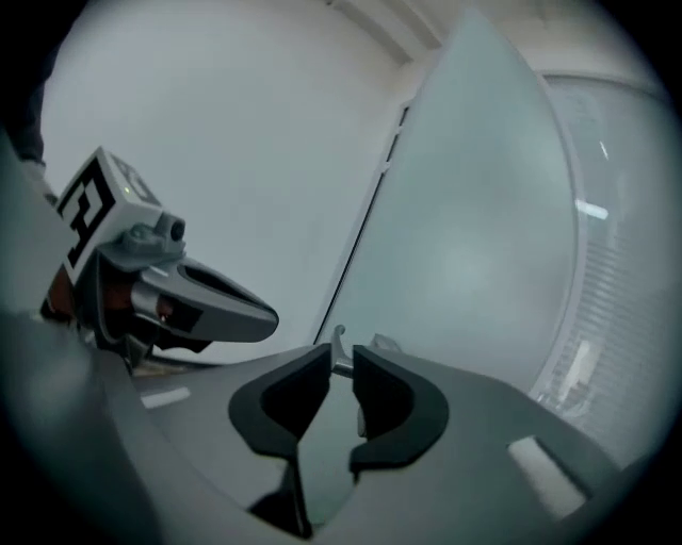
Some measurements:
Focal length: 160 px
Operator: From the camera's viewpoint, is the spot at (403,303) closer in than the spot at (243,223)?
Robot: Yes.
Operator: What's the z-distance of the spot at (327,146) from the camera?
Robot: About 82.2 cm.
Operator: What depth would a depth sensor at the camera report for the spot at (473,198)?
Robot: About 46.7 cm.
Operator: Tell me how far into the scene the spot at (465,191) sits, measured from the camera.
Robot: About 49.4 cm.
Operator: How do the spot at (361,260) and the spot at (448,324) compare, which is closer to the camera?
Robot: The spot at (448,324).
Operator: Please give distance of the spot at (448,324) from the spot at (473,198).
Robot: About 46.2 cm.
